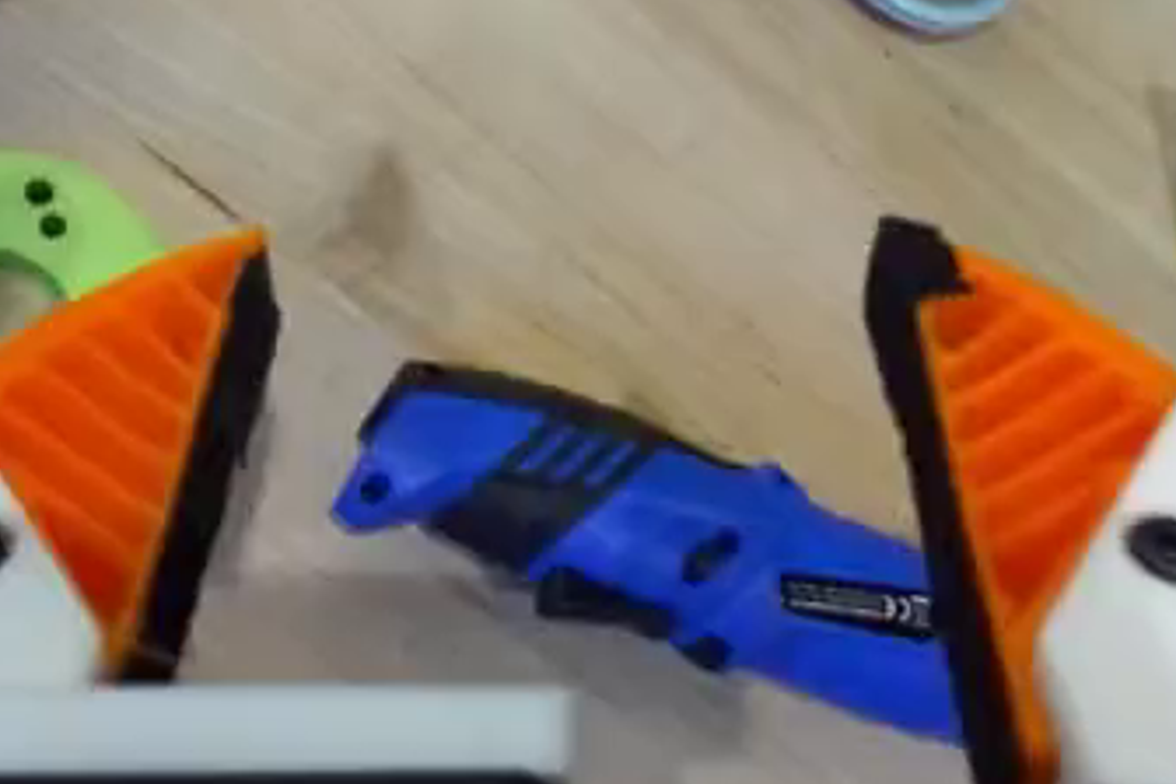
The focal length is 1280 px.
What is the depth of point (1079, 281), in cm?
42.5
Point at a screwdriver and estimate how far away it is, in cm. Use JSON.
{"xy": [656, 547], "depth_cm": 30.7}
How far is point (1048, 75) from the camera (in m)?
0.447
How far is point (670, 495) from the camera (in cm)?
31.1
